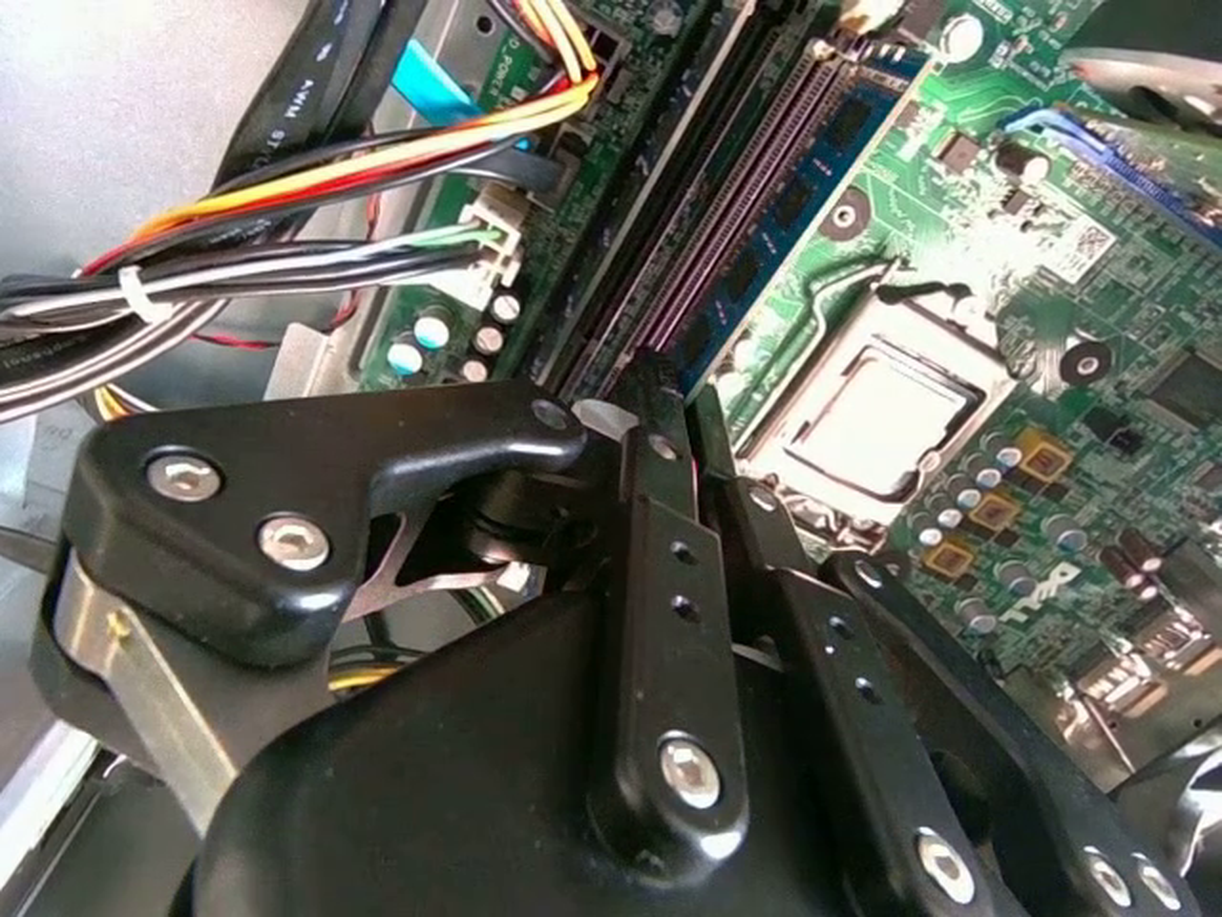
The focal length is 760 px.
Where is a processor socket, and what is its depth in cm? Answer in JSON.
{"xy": [905, 386], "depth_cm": 18.2}
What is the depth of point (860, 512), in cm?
20.2
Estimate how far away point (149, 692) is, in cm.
6.9
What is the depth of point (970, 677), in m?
0.107
